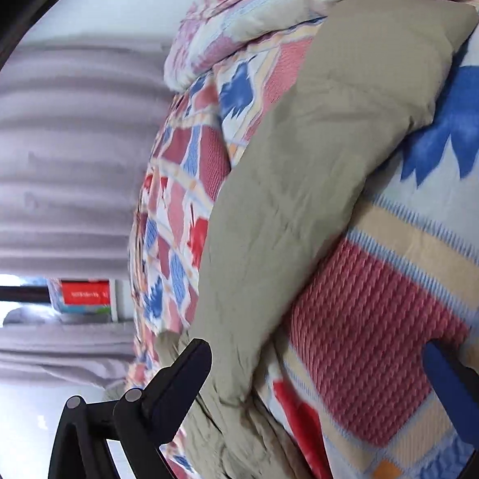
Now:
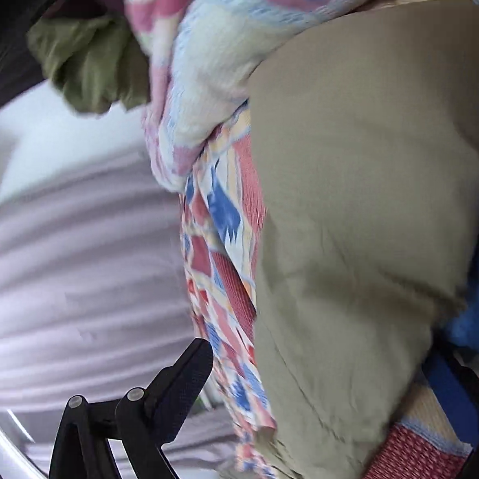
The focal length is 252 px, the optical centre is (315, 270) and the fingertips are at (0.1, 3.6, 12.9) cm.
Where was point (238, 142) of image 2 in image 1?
[287, 44]
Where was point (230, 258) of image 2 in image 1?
[223, 131]
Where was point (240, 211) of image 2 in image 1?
[256, 93]
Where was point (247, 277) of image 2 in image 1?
[237, 141]
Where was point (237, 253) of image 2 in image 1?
[235, 125]
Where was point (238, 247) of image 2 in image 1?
[238, 120]
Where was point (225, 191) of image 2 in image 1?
[249, 78]
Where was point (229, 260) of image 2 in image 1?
[221, 133]
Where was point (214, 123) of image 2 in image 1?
[273, 27]
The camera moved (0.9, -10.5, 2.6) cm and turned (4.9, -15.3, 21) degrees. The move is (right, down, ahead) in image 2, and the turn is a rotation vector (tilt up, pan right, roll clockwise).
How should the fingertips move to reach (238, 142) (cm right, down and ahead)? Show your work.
In image 1: (287, 44)
Lens distortion: too large to triangulate
Depth ≈ 23.6 cm
Right of the camera ≈ -8.3 cm
Down from the camera ≈ -13.8 cm
From the fingertips = (right, down, depth) - fingertips = (-8.3, -13.8, 23.6) - (0.1, 3.6, 12.9) = (-8.4, -17.4, 10.7) cm
Between the fingers? no
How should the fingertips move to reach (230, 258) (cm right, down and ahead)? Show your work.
In image 1: (223, 131)
Lens distortion: too large to triangulate
Depth ≈ 30.5 cm
Right of the camera ≈ -10.7 cm
Down from the camera ≈ -1.5 cm
From the fingertips = (right, down, depth) - fingertips = (-10.7, -1.5, 30.5) - (0.1, 3.6, 12.9) = (-10.8, -5.1, 17.6) cm
Between the fingers? no
